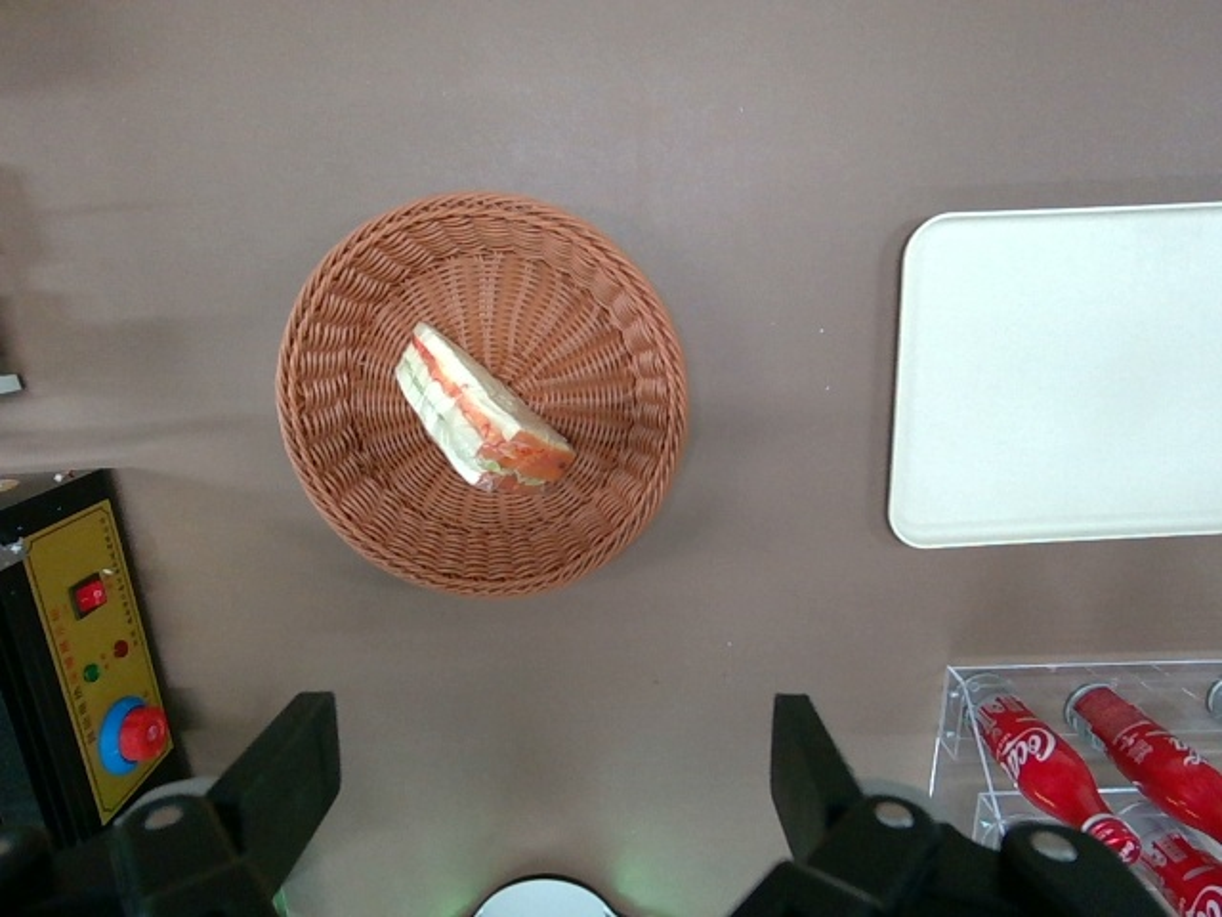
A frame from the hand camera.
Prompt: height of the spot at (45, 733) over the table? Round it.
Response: 13 centimeters.

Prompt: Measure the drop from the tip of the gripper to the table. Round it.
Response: 43 centimeters.

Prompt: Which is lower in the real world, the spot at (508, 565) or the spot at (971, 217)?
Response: The spot at (971, 217).

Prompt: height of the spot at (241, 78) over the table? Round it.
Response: 0 centimeters.

